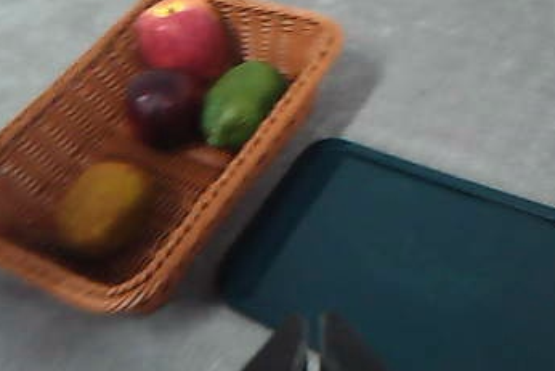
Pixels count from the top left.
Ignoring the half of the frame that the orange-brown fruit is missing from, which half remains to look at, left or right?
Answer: left
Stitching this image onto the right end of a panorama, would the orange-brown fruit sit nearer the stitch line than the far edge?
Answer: yes
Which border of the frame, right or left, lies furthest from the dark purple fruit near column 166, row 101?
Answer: right
